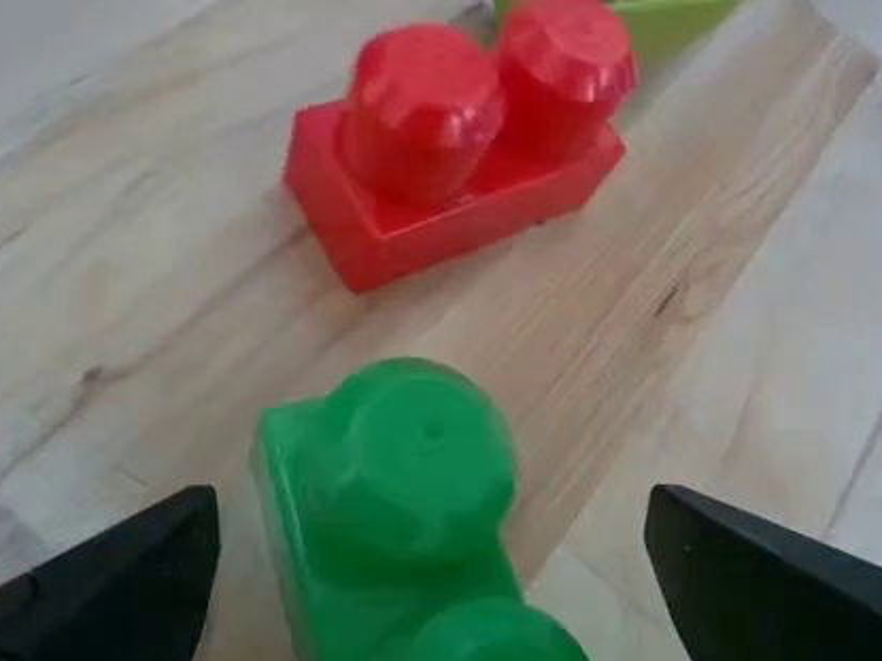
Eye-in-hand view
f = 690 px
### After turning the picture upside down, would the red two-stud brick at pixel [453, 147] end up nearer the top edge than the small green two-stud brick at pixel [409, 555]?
no

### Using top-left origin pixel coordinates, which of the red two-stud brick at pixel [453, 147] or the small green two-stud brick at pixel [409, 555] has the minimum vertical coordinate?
the red two-stud brick

